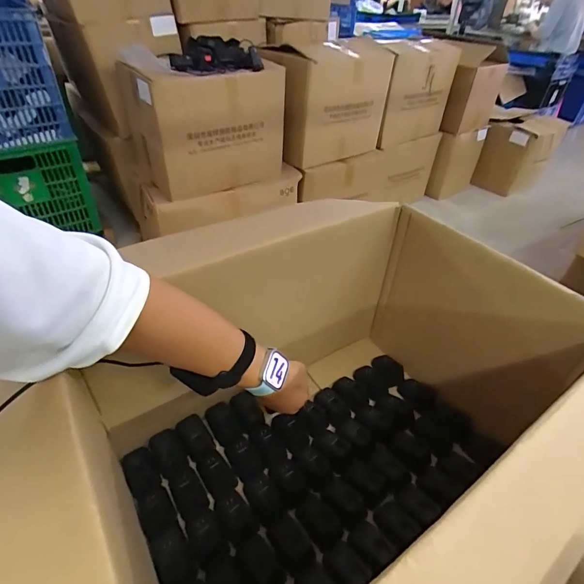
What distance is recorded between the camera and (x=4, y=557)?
0.827 feet

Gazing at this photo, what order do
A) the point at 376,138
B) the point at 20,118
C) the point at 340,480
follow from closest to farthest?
the point at 340,480, the point at 20,118, the point at 376,138

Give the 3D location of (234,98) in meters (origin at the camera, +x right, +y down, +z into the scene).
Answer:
(-0.193, -0.646, 1.245)

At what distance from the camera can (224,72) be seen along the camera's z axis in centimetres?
119.7

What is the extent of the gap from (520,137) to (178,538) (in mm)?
2433

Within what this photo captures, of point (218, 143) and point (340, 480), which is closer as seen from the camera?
point (340, 480)

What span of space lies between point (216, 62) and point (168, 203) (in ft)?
1.63

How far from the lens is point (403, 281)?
0.70m

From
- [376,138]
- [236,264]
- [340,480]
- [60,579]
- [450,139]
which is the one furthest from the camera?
[450,139]

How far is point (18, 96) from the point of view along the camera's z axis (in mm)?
1251

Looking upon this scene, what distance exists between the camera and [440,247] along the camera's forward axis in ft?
2.02

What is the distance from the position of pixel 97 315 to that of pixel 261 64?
1.24m

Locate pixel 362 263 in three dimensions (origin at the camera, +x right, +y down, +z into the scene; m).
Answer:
(0.127, -0.052, 0.673)

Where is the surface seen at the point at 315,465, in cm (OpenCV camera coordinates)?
(3.6, 27.1, 58.4)

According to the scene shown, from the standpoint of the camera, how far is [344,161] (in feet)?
5.48

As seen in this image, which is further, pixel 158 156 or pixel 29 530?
pixel 158 156

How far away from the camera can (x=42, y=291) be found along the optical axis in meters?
0.25

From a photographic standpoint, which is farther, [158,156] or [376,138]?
[376,138]

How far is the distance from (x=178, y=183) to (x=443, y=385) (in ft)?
3.60

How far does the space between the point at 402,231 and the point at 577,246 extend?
1314mm

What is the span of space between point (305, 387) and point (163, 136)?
1.02 meters

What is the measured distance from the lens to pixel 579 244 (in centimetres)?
149.3

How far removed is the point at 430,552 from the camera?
248mm
